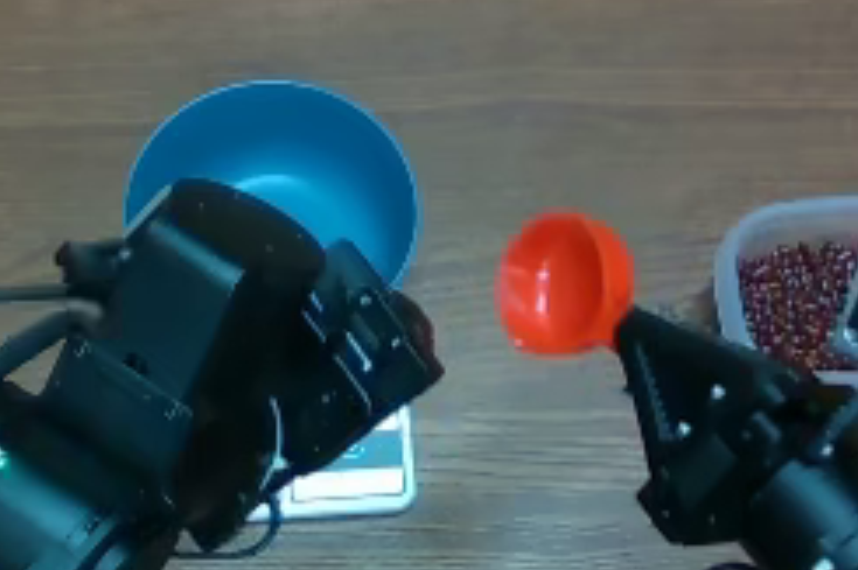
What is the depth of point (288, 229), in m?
0.535
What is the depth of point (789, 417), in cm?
64.2
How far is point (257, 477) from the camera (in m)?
0.604
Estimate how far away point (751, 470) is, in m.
0.612
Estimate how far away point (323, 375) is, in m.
0.616
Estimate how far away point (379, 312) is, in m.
0.622
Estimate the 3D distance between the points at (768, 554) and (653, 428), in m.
0.079
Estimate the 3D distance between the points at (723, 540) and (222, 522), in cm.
20.5
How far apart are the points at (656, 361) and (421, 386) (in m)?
0.132
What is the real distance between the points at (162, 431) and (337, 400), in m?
0.122
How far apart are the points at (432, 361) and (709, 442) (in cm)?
12.2
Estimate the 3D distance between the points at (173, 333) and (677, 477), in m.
0.245
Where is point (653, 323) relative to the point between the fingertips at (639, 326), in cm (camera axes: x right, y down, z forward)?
0.3, 0.0, -1.2
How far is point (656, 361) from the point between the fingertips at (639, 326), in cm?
1.8
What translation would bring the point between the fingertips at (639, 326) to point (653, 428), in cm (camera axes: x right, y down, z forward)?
0.0, 4.5, -2.2
